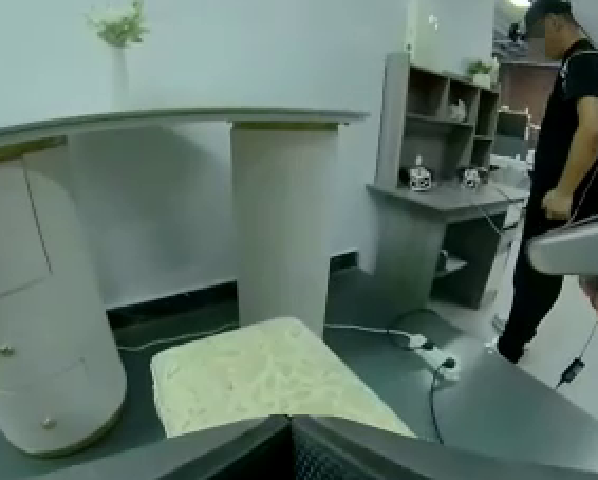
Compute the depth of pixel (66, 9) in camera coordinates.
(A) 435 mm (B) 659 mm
(B) 659 mm
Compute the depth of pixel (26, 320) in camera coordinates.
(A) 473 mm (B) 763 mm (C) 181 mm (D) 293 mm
(A) 473 mm
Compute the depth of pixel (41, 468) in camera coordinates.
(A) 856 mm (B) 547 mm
(B) 547 mm
